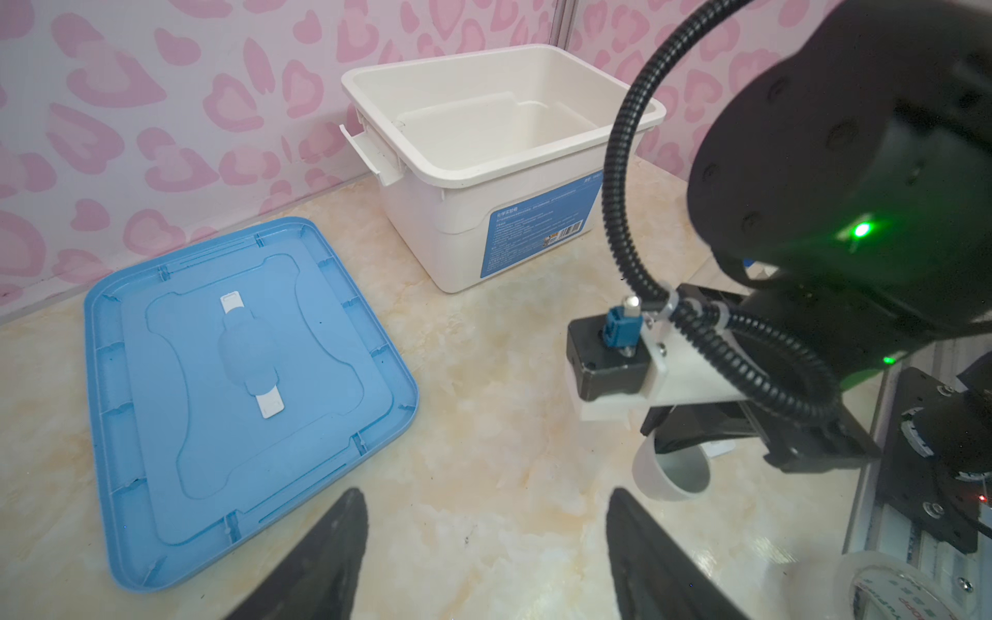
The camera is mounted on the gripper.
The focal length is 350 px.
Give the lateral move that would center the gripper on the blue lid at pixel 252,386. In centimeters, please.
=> I'd say 22.2 centimeters to the left.
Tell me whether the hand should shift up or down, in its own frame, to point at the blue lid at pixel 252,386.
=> For pointing at the blue lid at pixel 252,386, the required vertical shift in gripper coordinates is down.
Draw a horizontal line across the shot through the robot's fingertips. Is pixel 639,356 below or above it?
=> Pixel 639,356 appears above the robot's fingertips in the shot.
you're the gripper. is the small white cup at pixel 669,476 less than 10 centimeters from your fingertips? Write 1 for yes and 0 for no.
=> 0
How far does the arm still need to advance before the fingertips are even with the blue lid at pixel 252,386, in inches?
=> Around 8.4 inches to go.
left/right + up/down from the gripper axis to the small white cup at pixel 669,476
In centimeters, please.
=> Go 12.8 centimeters to the right and 11.0 centimeters down.
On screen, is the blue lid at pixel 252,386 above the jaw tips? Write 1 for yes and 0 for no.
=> 1.
